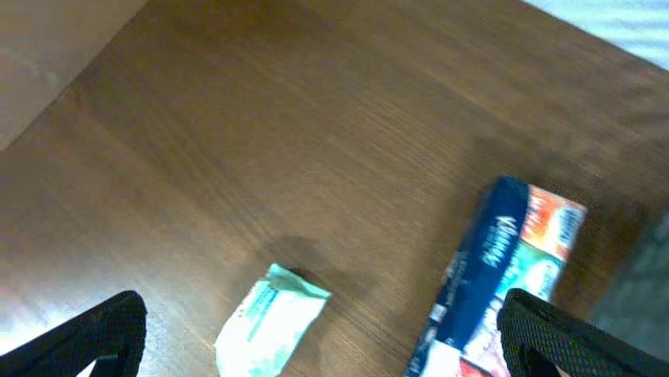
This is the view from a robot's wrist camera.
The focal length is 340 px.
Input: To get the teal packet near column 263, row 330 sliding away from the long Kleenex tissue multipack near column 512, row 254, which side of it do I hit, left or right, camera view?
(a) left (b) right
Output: (b)
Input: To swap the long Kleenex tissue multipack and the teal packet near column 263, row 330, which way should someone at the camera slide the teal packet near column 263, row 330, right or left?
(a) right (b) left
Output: (a)
